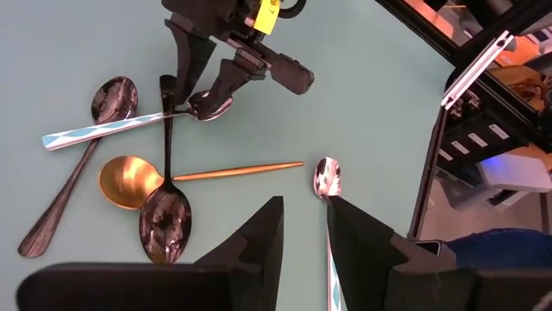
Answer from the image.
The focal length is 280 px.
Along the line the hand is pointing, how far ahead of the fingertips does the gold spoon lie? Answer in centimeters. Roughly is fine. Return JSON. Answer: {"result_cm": 12}
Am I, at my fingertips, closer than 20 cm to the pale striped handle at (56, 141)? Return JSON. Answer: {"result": false}
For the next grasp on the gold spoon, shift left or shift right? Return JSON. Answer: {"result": "left"}
